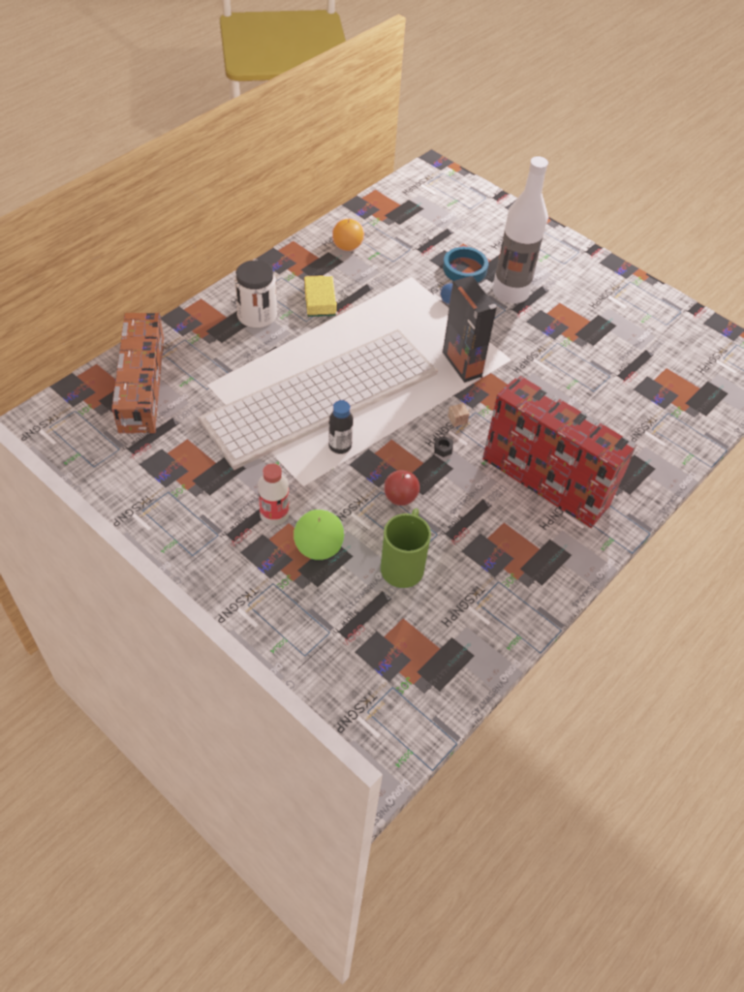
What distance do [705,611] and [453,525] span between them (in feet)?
4.255

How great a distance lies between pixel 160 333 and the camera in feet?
5.775

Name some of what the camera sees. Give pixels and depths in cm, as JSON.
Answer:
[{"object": "block", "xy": [458, 415], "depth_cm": 169.5}, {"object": "bottle", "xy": [340, 427], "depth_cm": 160.6}]

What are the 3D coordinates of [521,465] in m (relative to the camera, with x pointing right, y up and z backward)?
(0.254, 0.052, -1.610)

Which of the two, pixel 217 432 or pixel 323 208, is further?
pixel 323 208

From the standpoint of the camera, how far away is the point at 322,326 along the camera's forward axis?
1.848 meters

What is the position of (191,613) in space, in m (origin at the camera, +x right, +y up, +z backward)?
(-0.216, -0.141, -1.132)

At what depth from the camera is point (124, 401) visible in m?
1.625

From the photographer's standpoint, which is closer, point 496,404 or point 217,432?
point 496,404

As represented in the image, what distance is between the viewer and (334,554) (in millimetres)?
1540

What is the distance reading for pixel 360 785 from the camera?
40.84 inches

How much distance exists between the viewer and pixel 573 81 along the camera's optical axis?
414.3 cm

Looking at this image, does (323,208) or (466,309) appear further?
(323,208)

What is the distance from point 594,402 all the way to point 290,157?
0.855 meters

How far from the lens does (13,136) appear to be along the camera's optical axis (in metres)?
3.709

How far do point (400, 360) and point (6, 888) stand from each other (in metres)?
1.442

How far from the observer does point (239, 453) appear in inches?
64.22

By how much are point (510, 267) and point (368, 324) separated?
0.973ft
